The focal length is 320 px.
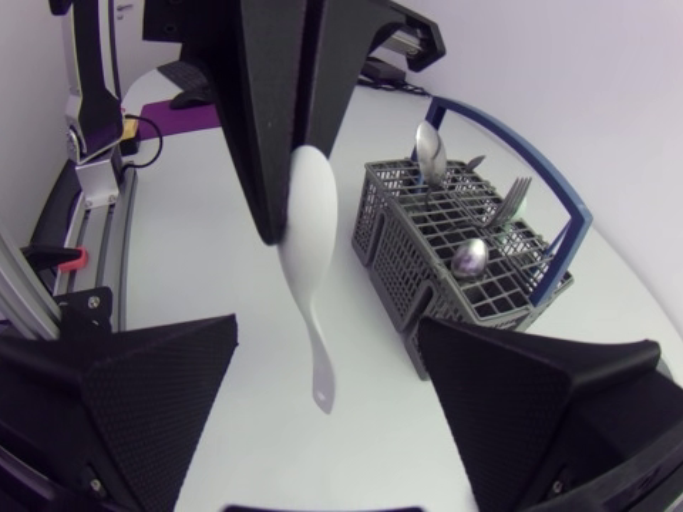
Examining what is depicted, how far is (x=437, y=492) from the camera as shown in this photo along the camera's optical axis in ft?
0.734

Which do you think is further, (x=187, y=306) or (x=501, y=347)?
(x=187, y=306)

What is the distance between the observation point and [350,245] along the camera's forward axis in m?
0.430

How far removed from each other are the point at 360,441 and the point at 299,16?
29.8cm

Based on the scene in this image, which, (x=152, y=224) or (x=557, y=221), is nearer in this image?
(x=152, y=224)

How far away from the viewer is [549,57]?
56.1cm

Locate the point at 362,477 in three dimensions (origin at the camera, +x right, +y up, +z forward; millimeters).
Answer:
(19, -191, 231)

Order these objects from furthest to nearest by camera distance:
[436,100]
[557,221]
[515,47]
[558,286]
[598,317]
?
[515,47] > [557,221] > [598,317] > [436,100] > [558,286]

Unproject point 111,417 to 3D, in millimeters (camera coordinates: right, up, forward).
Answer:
(-39, -29, 40)

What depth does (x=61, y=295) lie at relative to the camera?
0.245 meters

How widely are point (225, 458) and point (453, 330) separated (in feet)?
0.801

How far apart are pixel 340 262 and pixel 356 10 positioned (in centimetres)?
33.8

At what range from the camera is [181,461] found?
0.063 meters

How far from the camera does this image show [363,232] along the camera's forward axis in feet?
1.316

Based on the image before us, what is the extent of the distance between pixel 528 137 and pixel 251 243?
0.742 m

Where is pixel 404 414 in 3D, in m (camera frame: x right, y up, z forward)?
(0.061, -0.151, 0.278)

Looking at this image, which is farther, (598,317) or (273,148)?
(598,317)

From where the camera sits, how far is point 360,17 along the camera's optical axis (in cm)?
7.7

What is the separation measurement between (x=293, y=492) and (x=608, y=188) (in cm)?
79.5

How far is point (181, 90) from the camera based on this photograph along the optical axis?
79.7cm

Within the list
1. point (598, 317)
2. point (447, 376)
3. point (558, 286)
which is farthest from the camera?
point (598, 317)

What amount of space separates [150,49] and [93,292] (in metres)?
2.674

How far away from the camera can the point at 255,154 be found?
73 mm
